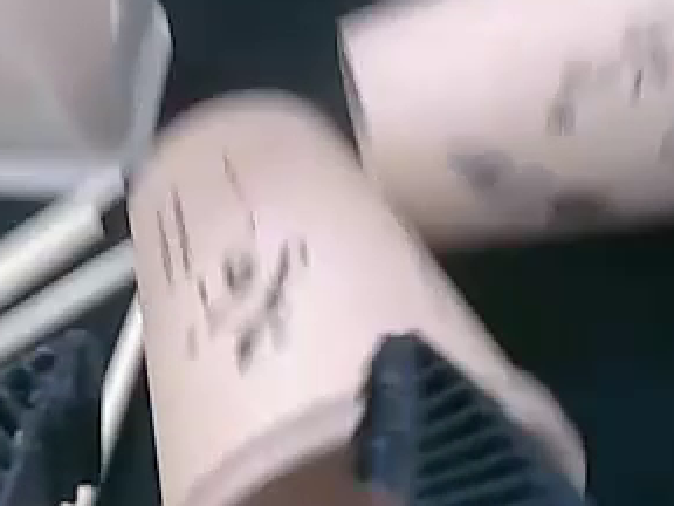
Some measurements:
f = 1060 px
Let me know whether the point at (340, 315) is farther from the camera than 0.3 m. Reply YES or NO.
NO
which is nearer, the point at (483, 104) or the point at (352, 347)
the point at (352, 347)
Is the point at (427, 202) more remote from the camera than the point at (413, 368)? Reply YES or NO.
YES
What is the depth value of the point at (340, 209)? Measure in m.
0.192 m
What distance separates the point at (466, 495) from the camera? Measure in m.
0.103 m
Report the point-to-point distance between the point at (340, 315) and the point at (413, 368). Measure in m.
0.045 m
